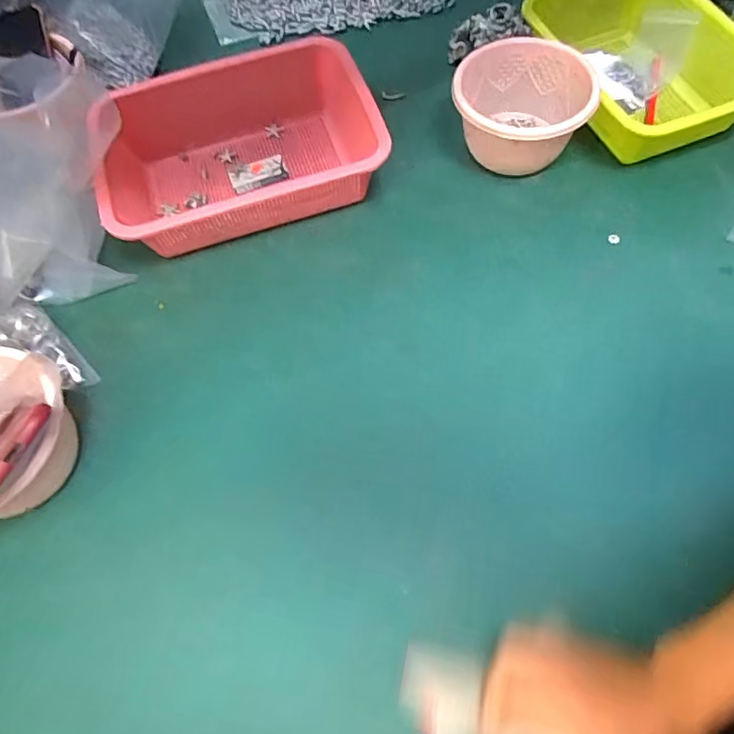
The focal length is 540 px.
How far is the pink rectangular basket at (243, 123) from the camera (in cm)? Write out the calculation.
Endpoints: (95, 192), (379, 108)
True size ~ 34.1 cm
Size in the image = sqrt((379 - 95)**2 + (192 - 108)**2) = 296 px
Depth = focal length * true size / size in the image = 540 * 34.1 / 296 = 62.2 cm
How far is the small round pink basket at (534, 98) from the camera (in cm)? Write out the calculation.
Endpoints: (450, 95), (600, 95)
True size ~ 16.6 cm
Size in the image = 600 - 450 = 150 px
Depth = focal length * true size / size in the image = 540 * 16.6 / 150 = 59.8 cm
